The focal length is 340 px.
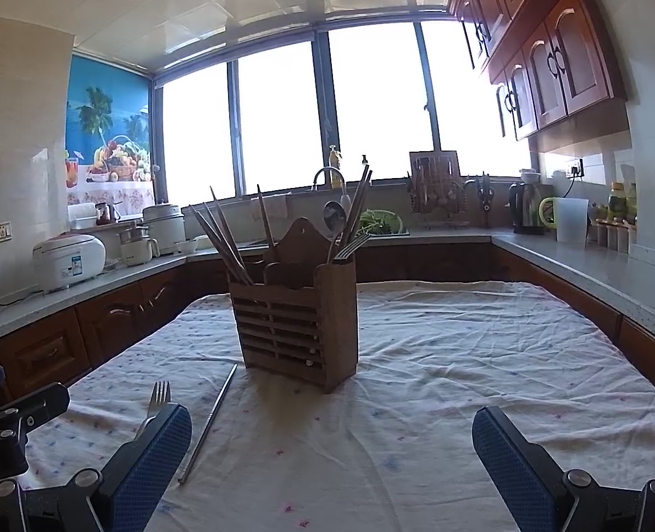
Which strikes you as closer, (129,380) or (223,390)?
(223,390)

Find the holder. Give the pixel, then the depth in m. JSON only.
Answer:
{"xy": [297, 326], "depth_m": 0.359}

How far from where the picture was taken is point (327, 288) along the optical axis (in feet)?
1.121

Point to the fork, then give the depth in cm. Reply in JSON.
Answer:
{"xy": [155, 397], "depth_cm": 34.5}

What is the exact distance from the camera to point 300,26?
194.2 centimetres

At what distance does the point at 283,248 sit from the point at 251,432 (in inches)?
9.20

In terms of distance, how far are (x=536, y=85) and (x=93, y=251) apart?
2030 mm

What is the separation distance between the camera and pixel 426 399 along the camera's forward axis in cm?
31.2

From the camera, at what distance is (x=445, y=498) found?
0.182m

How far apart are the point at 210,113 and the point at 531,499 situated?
265.2 centimetres

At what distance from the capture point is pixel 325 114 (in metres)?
2.062

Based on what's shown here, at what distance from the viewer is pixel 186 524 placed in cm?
17.0

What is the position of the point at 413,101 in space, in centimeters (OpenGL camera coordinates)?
(54.0, 106.5, -194.5)

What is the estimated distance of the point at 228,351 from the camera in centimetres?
48.4

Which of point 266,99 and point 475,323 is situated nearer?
point 475,323

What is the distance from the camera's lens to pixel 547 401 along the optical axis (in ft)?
0.867

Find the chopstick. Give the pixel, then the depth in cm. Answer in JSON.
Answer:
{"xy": [205, 431], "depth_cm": 28.5}

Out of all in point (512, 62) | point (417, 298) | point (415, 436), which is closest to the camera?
point (415, 436)

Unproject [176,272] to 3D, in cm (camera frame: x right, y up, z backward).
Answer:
(-72.9, -1.6, -152.1)

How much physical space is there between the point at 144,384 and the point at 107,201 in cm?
193.7
